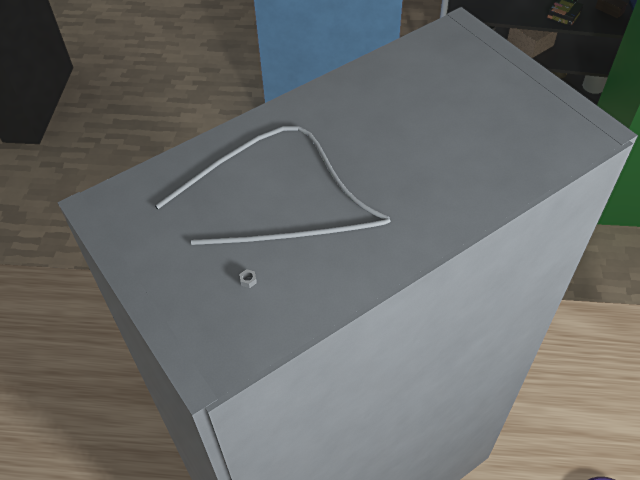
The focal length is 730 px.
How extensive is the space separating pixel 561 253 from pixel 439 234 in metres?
0.166

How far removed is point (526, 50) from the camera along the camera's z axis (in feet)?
7.668

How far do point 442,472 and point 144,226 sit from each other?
1.881ft

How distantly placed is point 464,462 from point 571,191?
0.534 m

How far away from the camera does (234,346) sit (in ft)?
1.396

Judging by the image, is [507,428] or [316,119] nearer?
[316,119]

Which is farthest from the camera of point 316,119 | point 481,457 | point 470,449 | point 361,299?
point 481,457

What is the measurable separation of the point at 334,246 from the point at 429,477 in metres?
0.503

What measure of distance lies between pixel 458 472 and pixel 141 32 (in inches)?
87.87

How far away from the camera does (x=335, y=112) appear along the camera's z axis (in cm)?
54.1

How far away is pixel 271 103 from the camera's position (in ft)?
1.799

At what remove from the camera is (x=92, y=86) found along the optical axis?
8.334 ft

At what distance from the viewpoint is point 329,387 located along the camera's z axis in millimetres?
483

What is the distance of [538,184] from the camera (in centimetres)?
49.5

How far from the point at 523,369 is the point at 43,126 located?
6.657 ft

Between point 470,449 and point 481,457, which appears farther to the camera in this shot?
point 481,457

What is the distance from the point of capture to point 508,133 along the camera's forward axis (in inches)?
20.65

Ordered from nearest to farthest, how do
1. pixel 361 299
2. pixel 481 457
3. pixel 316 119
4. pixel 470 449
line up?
pixel 361 299 < pixel 316 119 < pixel 470 449 < pixel 481 457

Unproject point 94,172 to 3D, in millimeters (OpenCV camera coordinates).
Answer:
(-712, -213, 2297)

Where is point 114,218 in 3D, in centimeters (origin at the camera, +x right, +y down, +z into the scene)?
(-13.7, -1.4, 48.5)

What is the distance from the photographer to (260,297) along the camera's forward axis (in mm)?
445

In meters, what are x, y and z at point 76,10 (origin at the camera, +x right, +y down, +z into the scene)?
(-0.939, -0.885, 2.804)
